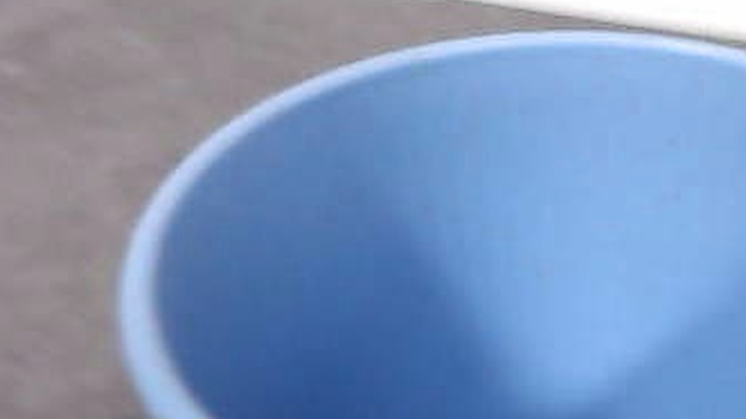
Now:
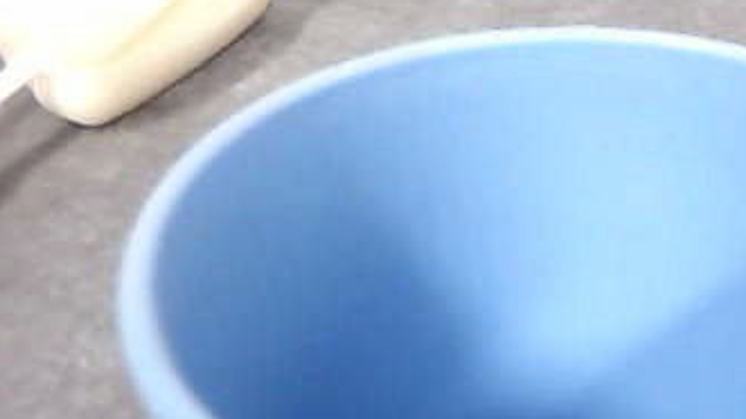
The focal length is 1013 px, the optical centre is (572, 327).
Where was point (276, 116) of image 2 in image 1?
moved
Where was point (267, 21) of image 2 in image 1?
hidden
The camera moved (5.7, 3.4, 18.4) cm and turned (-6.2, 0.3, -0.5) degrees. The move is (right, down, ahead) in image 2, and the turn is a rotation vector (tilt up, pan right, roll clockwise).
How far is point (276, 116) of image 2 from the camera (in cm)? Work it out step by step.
In image 1: it moved, so can't triangulate
Estimated depth ≈ 9.9 cm
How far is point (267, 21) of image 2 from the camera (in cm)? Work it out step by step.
In image 1: hidden, so can't triangulate
Estimated depth ≈ 32.5 cm
